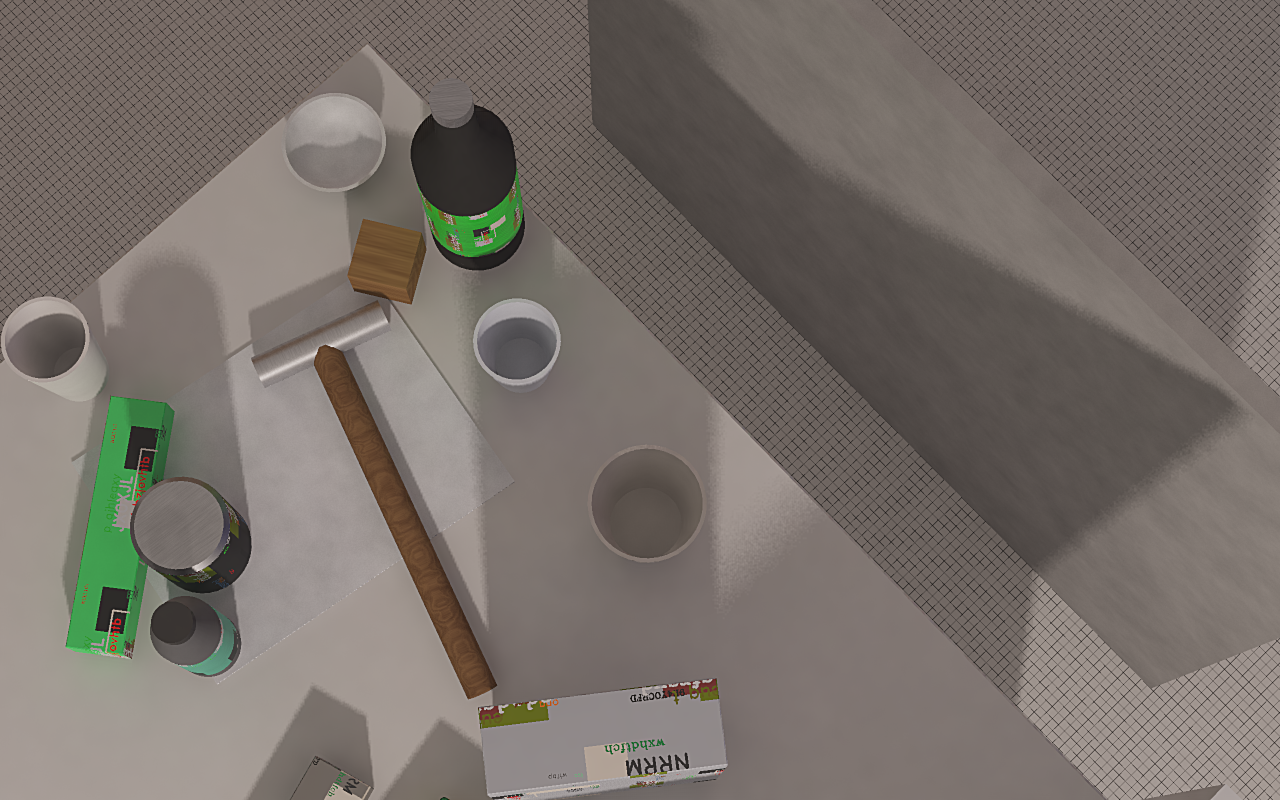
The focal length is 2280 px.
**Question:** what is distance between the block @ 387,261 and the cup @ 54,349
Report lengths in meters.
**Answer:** Roughly 0.27m.

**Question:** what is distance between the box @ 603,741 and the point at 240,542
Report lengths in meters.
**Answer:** Roughly 0.35m.

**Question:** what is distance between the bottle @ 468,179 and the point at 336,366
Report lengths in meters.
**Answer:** Roughly 0.23m.

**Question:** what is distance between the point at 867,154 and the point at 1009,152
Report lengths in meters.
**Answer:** Roughly 0.25m.

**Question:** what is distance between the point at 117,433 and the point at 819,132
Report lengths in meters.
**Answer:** Roughly 0.66m.

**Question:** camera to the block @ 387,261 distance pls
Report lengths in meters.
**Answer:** Depth: 1.79m.

